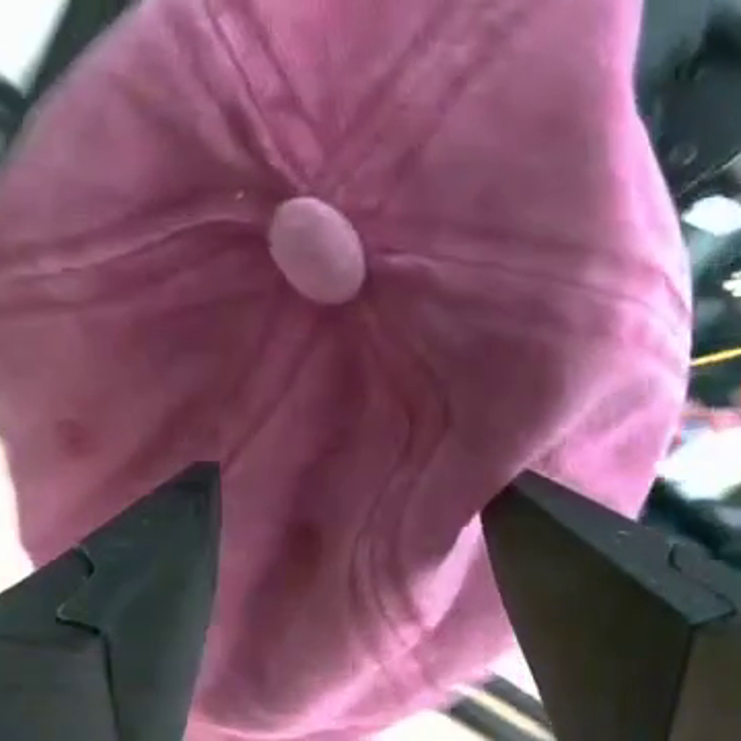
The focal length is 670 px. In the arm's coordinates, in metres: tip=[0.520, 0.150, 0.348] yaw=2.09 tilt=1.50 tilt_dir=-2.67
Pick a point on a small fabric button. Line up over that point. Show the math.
Small fabric button: at (318, 248)
Spot straight below the gripper: (363, 485)
Error right in the picture ≈ -0.026 m
Error up in the picture ≈ 0.008 m
Picture right, in the arm's axes = (cos(yaw), sin(yaw)) = (cos(2.09), sin(2.09)) = (-0.496, 0.868)
Picture up, in the arm's axes = (-sin(yaw), cos(yaw)) = (-0.868, -0.496)
Move = error right × picture right + error up × picture up = -0.026 × (-0.496, 0.868) + 0.008 × (-0.868, -0.496) = (0.006, -0.027) m
Goal = tip + move = (0.520, 0.150) + (0.006, -0.027) = (0.526, 0.123) m
Distance to move = √(0.006² + (-0.027)²) = 0.028 m
Lined up before the move (within 0.02 m)? 0.028 ≥ 0.02, so no
